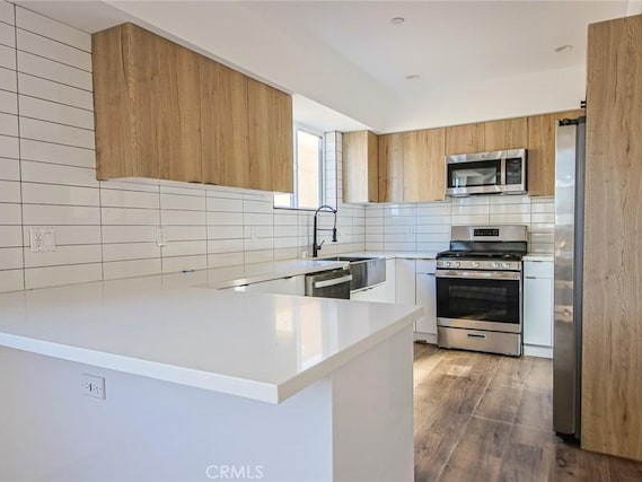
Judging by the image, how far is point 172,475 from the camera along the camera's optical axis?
1.13 meters

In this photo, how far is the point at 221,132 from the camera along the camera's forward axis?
249 centimetres

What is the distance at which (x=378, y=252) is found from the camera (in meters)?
4.64

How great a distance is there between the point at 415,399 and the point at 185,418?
6.52 feet

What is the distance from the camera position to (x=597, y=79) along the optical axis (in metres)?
2.06

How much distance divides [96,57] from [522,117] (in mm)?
3384

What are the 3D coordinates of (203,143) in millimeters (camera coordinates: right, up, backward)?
(-641, 531, -2372)

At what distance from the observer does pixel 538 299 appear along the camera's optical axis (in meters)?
3.64

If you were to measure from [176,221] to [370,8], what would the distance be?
1721mm

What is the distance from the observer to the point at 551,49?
323 cm

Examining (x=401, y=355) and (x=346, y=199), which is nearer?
(x=401, y=355)

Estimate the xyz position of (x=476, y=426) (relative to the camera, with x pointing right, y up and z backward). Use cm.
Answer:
(87, -103, -241)

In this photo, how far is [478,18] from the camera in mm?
2728

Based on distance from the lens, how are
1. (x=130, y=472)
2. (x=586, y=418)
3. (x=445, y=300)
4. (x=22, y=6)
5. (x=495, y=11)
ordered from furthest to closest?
1. (x=445, y=300)
2. (x=495, y=11)
3. (x=586, y=418)
4. (x=22, y=6)
5. (x=130, y=472)

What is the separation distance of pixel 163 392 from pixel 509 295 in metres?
3.23

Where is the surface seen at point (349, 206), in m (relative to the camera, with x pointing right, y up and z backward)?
(0.30, 0.37, -4.64)

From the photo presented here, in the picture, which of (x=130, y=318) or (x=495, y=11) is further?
(x=495, y=11)

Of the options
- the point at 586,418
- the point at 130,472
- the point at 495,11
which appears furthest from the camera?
the point at 495,11

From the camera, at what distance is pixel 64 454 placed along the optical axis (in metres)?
1.30

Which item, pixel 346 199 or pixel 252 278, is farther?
pixel 346 199

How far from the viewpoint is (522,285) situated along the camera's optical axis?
12.1ft

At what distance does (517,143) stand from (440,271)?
1330mm

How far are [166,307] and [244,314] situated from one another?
0.31 m
